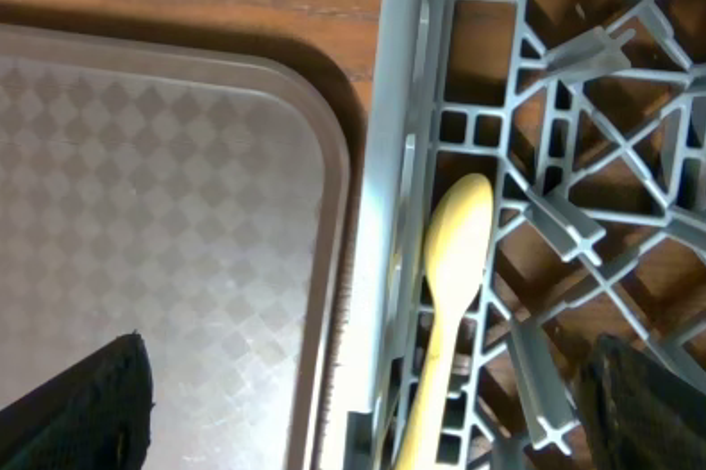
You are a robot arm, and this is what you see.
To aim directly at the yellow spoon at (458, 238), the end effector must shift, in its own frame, down.
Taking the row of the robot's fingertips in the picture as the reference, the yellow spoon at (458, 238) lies above it.
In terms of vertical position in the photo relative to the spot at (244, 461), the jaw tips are further up.
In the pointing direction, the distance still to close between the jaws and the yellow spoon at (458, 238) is 11.4 cm.
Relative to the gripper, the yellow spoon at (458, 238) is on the right.
